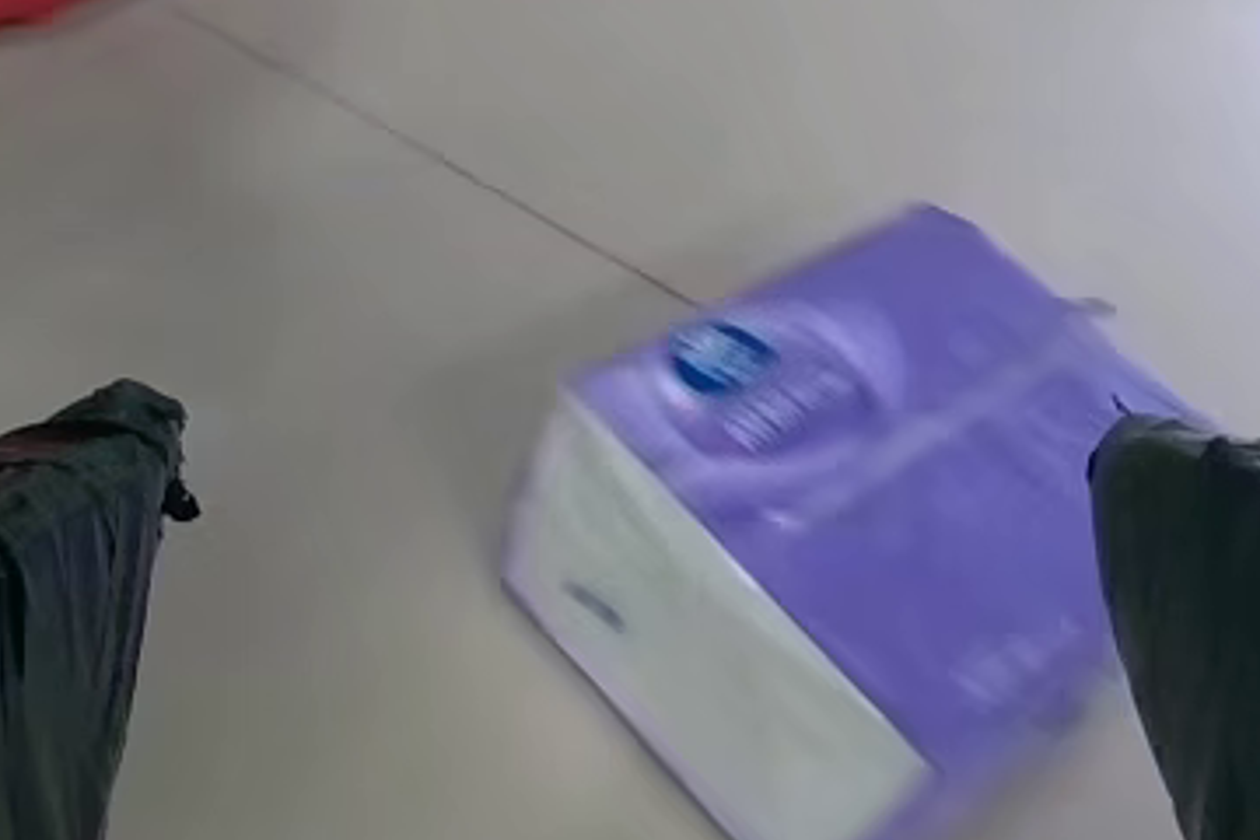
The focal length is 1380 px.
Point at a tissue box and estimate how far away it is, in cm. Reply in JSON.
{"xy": [799, 530], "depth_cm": 21.3}
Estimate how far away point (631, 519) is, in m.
0.22
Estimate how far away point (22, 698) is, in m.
0.07
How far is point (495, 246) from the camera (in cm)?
32.7
